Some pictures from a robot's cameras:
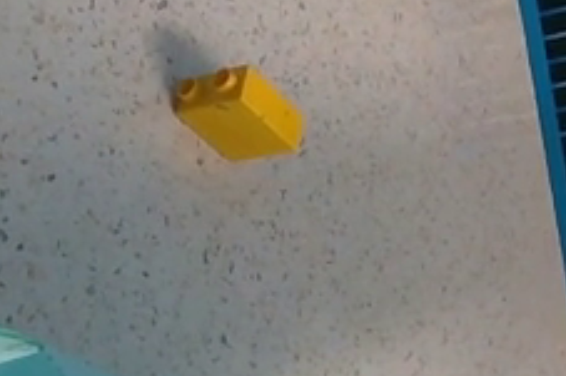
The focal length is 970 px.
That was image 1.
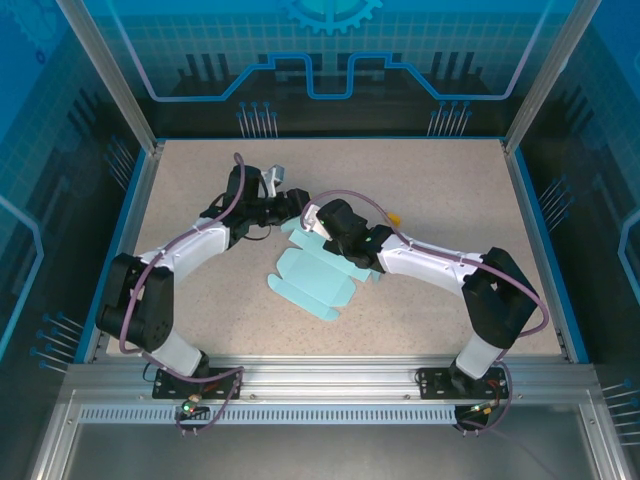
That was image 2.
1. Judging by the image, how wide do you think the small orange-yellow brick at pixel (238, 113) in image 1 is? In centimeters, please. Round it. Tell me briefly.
Probably around 4cm.
